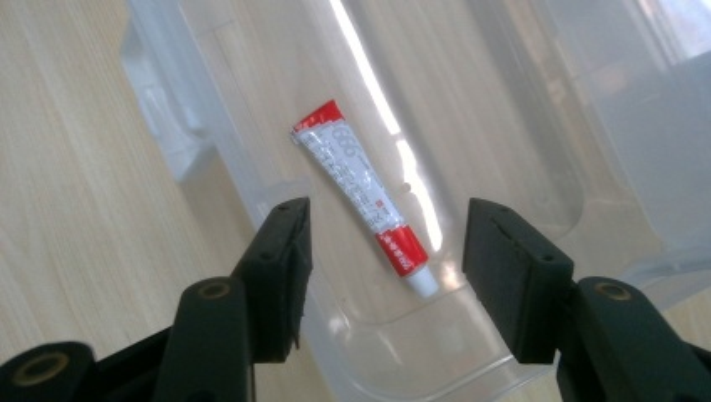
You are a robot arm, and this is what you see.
[request] So how far away from us is the tube at x=366, y=195 in this picture in millimeters?
[reply] 210
[request] How far away from the viewer does point x=217, y=51 sit in millimeters?
[reply] 225
[request] Could you check if point x=423, y=310 is closer to the camera than 100 millimeters?
[reply] No
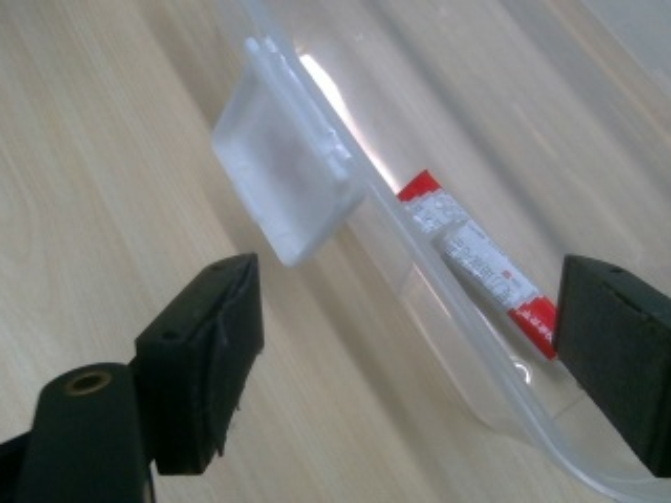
[request] So how far away from us is the red-and-white tube at x=479, y=256 in this picture in millimeters?
[reply] 215
[request] How far away from the viewer does point x=196, y=149 sit in millimeters?
[reply] 252
[request] Could you check if point x=45, y=202 is closer to the camera than 100 millimeters?
[reply] No
